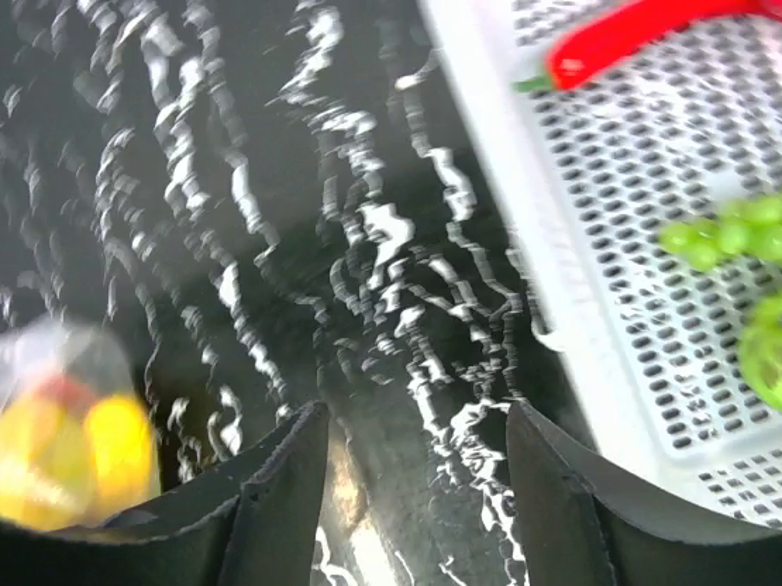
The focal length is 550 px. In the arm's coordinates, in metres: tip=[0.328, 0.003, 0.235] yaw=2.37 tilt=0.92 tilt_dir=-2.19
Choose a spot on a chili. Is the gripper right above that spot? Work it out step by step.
Chili: pixel (629, 34)
Where the gripper would land: (488, 385)
Error right in the image ≈ 0.088 m
Error up in the image ≈ 0.205 m
Image right, in the arm's axes = (cos(yaw), sin(yaw)) = (cos(2.37), sin(2.37)) = (-0.717, 0.697)
Image up, in the arm's axes = (-sin(yaw), cos(yaw)) = (-0.697, -0.717)
Move = error right · image right + error up · image up = 0.088 · (-0.717, 0.697) + 0.205 · (-0.697, -0.717) = (-0.206, -0.086) m
Target = tip + move = (0.328, 0.003) + (-0.206, -0.086) = (0.122, -0.083) m
Distance to move = √((-0.206)² + (-0.086)²) = 0.223 m
Lined up (within 0.02 m)? 0.223 ≥ 0.02, so no
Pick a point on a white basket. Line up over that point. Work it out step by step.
White basket: pixel (629, 282)
Where the gripper would land: (488, 385)
Error right in the image ≈ 0.089 m
Error up in the image ≈ 0.065 m
Image right, in the arm's axes = (cos(yaw), sin(yaw)) = (cos(2.37), sin(2.37)) = (-0.717, 0.697)
Image up, in the arm's axes = (-sin(yaw), cos(yaw)) = (-0.697, -0.717)
Move = error right · image right + error up · image up = 0.089 · (-0.717, 0.697) + 0.065 · (-0.697, -0.717) = (-0.109, 0.015) m
Target = tip + move = (0.328, 0.003) + (-0.109, 0.015) = (0.219, 0.018) m
Distance to move = √((-0.109)² + 0.015²) = 0.110 m
Lined up before the move (within 0.02 m)? 0.110 ≥ 0.02, so no
